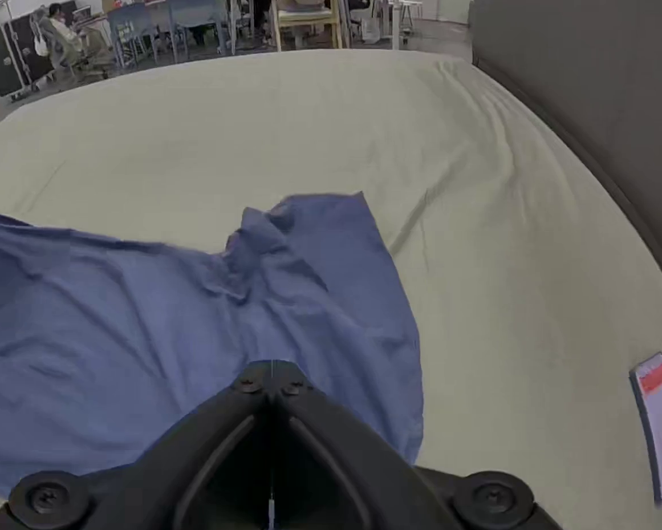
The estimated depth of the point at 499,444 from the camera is 23 centimetres.
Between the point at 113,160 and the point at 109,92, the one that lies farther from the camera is the point at 109,92.
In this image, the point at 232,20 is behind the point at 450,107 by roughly 184 centimetres.
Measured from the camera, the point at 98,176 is 47 centimetres away.
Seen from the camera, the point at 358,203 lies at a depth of 38 centimetres.
